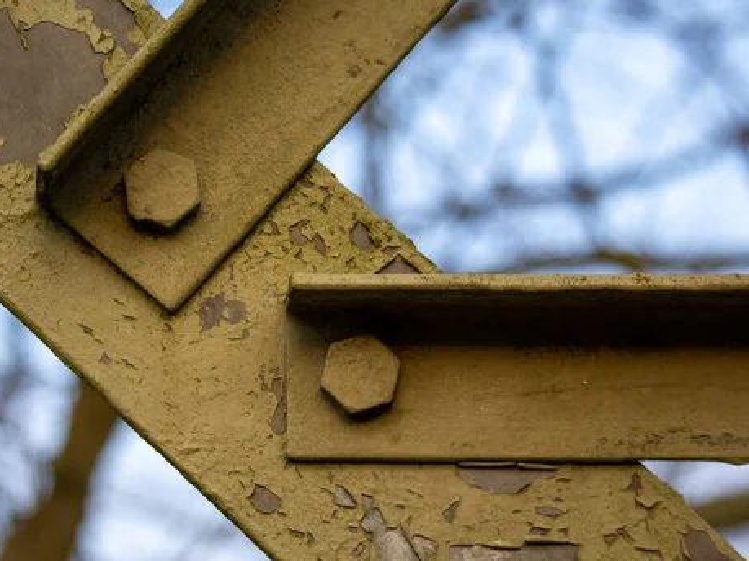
Question: I'm wondering whether the bolt at x=361, y=375 is less wide than 10 mm. (Y/N)
Answer: N

Question: From this vantage point, how far off is the bolt at x=361, y=375? Answer in millimetres.
Answer: 610

